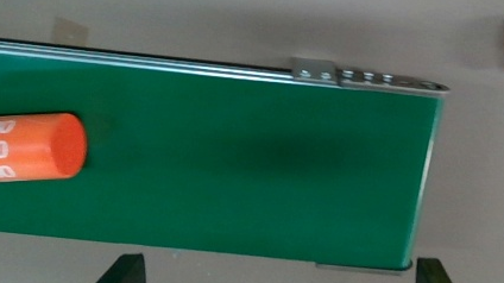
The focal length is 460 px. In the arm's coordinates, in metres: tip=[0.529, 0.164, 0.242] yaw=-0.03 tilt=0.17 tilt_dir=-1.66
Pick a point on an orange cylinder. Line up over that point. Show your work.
Orange cylinder: pixel (42, 146)
Where the gripper would land: (300, 115)
Error right in the picture ≈ -0.176 m
Error up in the picture ≈ -0.012 m
Picture right, in the arm's axes = (cos(yaw), sin(yaw)) = (cos(-0.03), sin(-0.03)) = (1.000, -0.030)
Picture up, in the arm's axes = (-sin(yaw), cos(yaw)) = (0.030, 1.000)
Move = error right · picture right + error up · picture up = -0.176 · (1.000, -0.030) + (-0.012) · (0.030, 1.000) = (-0.176, -0.007) m
Target = tip + move = (0.529, 0.164) + (-0.176, -0.007) = (0.353, 0.157) m
Length of the move = √((-0.176)² + (-0.007)²) = 0.176 m
Lined up before the move (within 0.02 m)? 0.176 ≥ 0.02, so no
